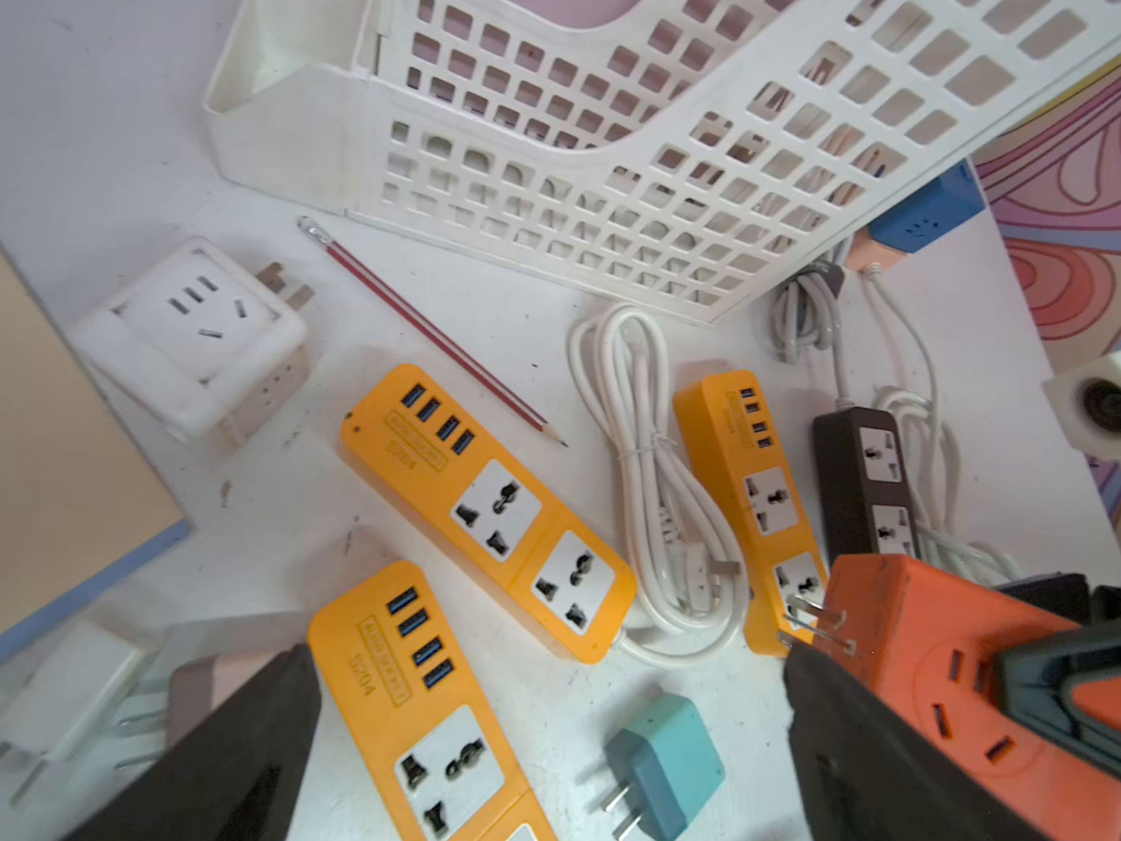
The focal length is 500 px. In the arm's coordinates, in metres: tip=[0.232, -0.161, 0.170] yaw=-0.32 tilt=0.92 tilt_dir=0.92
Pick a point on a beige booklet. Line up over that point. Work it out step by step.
Beige booklet: at (0, 503)
Spot straight below the gripper: (421, 644)
Error right in the picture ~ -0.158 m
Error up in the picture ~ 0.048 m
Picture right, in the arm's axes = (cos(yaw), sin(yaw)) = (cos(-0.32), sin(-0.32)) = (0.949, -0.315)
Picture up, in the arm's axes = (-sin(yaw), cos(yaw)) = (0.315, 0.949)
Move = error right * picture right + error up * picture up = -0.158 * (0.949, -0.315) + 0.048 * (0.315, 0.949) = (-0.135, 0.095) m
Goal = tip + move = (0.232, -0.161) + (-0.135, 0.095) = (0.097, -0.066) m
Distance to move = sqrt((-0.135)**2 + 0.095**2) = 0.165 m
Lined up before the move (within 0.02 m)? 0.165 >= 0.02, so no
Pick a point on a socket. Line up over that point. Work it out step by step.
Socket: at (416, 444)
Spot straight below the gripper: (421, 644)
Error right in the picture ~ -0.009 m
Error up in the picture ~ 0.079 m
Picture right, in the arm's axes = (cos(yaw), sin(yaw)) = (cos(-0.32), sin(-0.32)) = (0.949, -0.315)
Picture up, in the arm's axes = (-sin(yaw), cos(yaw)) = (0.315, 0.949)
Move = error right * picture right + error up * picture up = -0.009 * (0.949, -0.315) + 0.079 * (0.315, 0.949) = (0.016, 0.078) m
Goal = tip + move = (0.232, -0.161) + (0.016, 0.078) = (0.248, -0.083) m
Distance to move = sqrt(0.016**2 + 0.078**2) = 0.080 m
Lined up before the move (within 0.02 m)? 0.080 >= 0.02, so no
